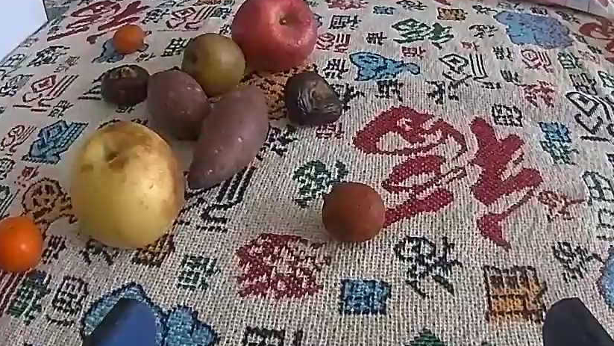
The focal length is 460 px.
1. For someone facing the lens head-on, which arm, right or left, could reach the brown-green pear without crossing their body?
Right
2. A lid slides in horizontally and hides the brown-green pear only after hiding the small brown fruit @ column 353, row 212. From which side of the image does it enter: left or right?
Right
3. Which of the yellow apple @ column 125, row 184 or the brown-green pear sits with a smaller gap to the image's upper border?
The brown-green pear
4. If the box drawn around the small brown fruit @ column 353, row 212 is expanded until it covers the yellow apple @ column 125, row 184 too, which vertical edge of the box stays where it was, the right or left one?
Right
5. Scanning this photo from bottom to top, which of the small brown fruit @ column 353, row 212 or the brown-green pear do you reach last?
The brown-green pear
6. In a depth map coloured red for near and blue for far, would the yellow apple @ column 125, row 184 be bluer than the brown-green pear?
No
